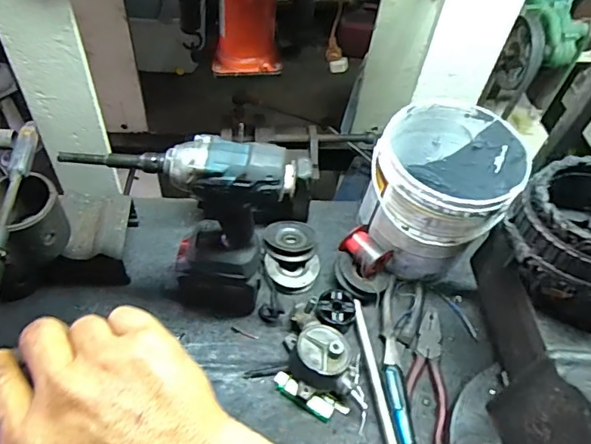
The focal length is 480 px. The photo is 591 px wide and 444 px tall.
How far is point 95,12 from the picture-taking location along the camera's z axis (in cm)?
92.0

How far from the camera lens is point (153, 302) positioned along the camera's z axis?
2.279 ft

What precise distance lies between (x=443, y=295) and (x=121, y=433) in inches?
25.07

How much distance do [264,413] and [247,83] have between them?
1.01m

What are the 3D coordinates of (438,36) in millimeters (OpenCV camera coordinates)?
(201, -274, 754)

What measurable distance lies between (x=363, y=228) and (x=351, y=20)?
1.98 meters

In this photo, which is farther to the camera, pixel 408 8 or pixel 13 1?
pixel 408 8

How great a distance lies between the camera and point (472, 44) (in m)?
0.77

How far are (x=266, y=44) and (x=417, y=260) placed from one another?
448 mm

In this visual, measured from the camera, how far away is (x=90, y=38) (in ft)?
3.16

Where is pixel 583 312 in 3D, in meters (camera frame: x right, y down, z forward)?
(0.282, 0.090, 0.564)

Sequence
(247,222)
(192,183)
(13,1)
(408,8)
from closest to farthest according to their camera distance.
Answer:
(192,183), (247,222), (13,1), (408,8)

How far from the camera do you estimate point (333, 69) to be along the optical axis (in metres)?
1.17

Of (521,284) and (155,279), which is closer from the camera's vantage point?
(521,284)

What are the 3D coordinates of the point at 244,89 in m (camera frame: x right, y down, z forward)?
(-0.159, -0.392, 1.407)

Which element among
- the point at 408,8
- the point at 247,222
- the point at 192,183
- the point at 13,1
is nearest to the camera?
the point at 192,183

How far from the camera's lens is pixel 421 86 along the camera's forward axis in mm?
818

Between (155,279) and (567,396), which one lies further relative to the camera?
(155,279)

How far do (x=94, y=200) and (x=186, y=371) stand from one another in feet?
1.82

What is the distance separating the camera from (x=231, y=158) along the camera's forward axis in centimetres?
49.0

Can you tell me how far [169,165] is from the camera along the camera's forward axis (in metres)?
0.50

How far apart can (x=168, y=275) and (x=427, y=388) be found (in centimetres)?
38.8

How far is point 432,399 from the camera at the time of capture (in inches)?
26.23
